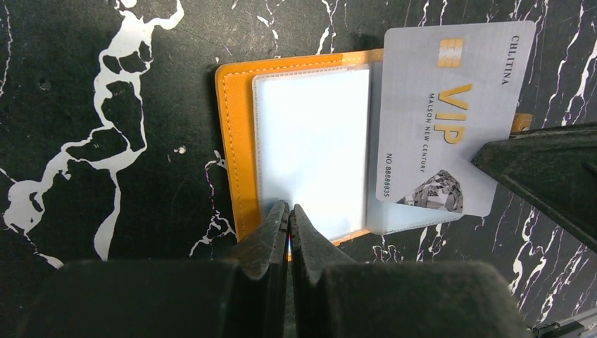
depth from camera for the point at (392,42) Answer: Estimated at 13 cm.
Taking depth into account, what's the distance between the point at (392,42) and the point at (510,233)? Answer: 23 cm or so.
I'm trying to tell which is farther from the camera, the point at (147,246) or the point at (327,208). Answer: The point at (327,208), I'd say.
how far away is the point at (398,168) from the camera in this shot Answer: That's 15 cm.
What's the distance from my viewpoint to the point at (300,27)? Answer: 13 cm from the camera.
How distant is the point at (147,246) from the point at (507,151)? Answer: About 16 cm, straight-line.
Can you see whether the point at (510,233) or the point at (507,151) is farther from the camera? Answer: The point at (510,233) is more distant.
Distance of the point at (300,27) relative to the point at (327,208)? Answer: ~9 cm
